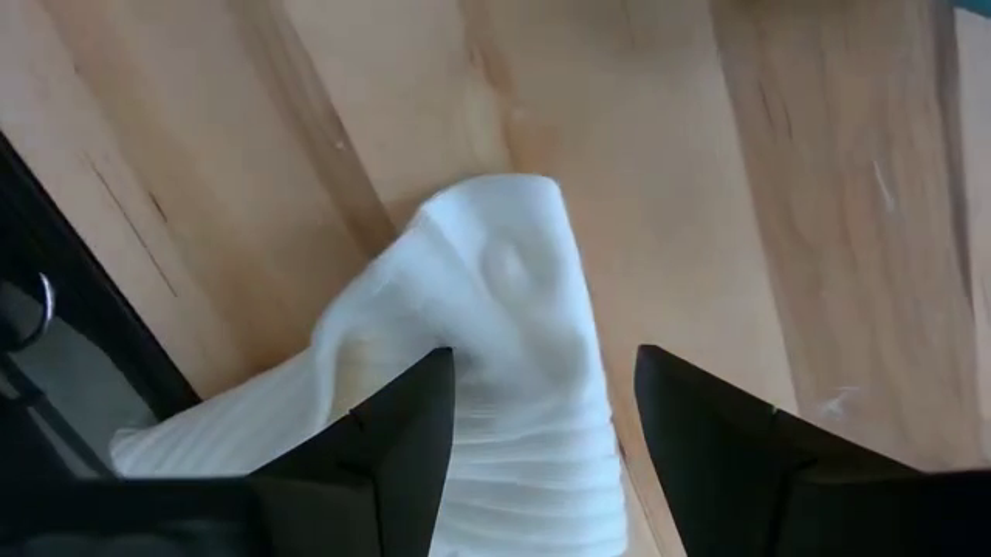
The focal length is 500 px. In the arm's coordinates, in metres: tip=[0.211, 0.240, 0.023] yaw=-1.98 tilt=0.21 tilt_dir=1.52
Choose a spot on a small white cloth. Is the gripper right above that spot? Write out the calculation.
Small white cloth: at (473, 288)
Where the gripper would land: (563, 323)
Offset right in the picture ≈ -0.022 m
Offset up in the picture ≈ 0.009 m
Picture right, in the arm's axes = (cos(yaw), sin(yaw)) = (cos(-1.98), sin(-1.98)) = (-0.398, -0.917)
Picture up, in the arm's axes = (-sin(yaw), cos(yaw)) = (0.917, -0.398)
Move = offset right · picture right + offset up · picture up = -0.022 · (-0.398, -0.917) + 0.009 · (0.917, -0.398) = (0.017, 0.017) m
New position = tip + move = (0.211, 0.240) + (0.017, 0.017) = (0.228, 0.257) m
Distance to move = √(0.017² + 0.017²) = 0.024 m
Lined up (within 0.02 m)? 0.024 ≥ 0.02, so no
